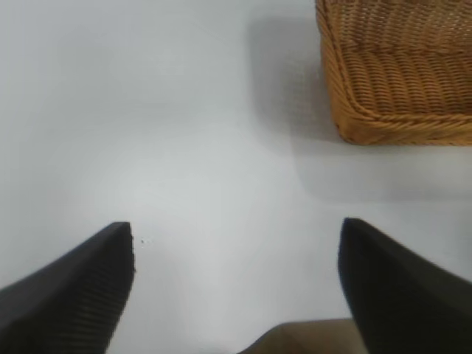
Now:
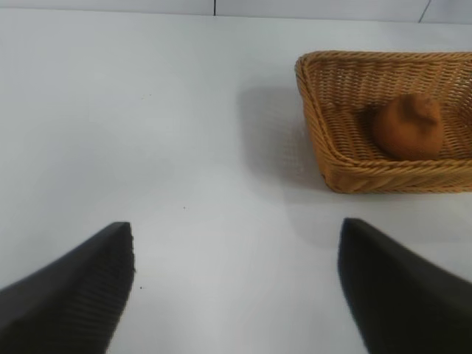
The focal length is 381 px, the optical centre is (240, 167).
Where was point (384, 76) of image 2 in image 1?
[415, 9]
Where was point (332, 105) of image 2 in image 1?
[353, 43]
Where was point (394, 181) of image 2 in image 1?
[417, 135]
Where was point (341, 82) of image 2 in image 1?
[365, 15]
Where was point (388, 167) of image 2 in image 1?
[412, 122]
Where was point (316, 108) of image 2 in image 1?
[337, 50]
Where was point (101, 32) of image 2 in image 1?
out of view
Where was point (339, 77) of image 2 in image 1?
[364, 10]
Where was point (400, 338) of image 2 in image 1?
on the gripper
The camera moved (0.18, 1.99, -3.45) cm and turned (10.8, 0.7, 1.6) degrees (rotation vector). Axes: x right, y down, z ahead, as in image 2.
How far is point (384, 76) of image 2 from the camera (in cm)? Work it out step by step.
In image 1: (415, 9)
Lens distortion: small
Corrected for the turn = (415, 9) rotated by (-10.8, -0.7, -1.6) degrees = (396, 84)
Shift in x = 396 - 384 = 12 px
Pixels from centre = 396 - 240 = 156 px
Depth = (focal length * move right - pixels from centre * move ahead) / shift = (381 * 0.18 - 156 * (-3.45)) / 12 = (68.58 - (-538.2)) / 12 = 606.78 / 12 = 50.6 cm
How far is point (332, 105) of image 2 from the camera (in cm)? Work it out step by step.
In image 1: (353, 43)
Lens distortion: small
Corrected for the turn = (353, 43) rotated by (-10.8, -0.7, -1.6) degrees = (341, 116)
Shift in y = 116 - 105 = 11 px
Pixels from centre = 116 - 167 = -51 px
Depth = (focal length * move down - pixels from centre * move ahead) / shift = (381 * 1.99 - (-51) * (-3.45)) / 11 = (758.19 - 175.95) / 11 = 582.24 / 11 = 52.9 cm
